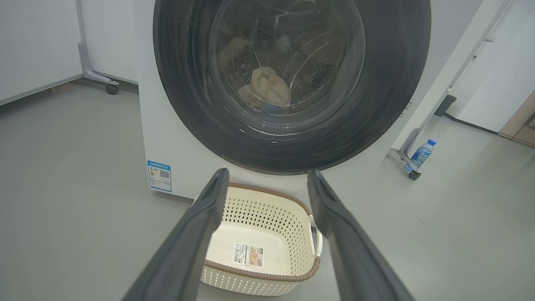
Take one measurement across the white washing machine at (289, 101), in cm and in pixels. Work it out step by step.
Physical size ≈ 60.2 cm
Endpoints: (140, 101), (421, 101)
Size in the image = 421 - 140 = 281 px
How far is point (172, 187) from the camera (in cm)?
59.1
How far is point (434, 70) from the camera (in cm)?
36.9
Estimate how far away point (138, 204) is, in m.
0.585
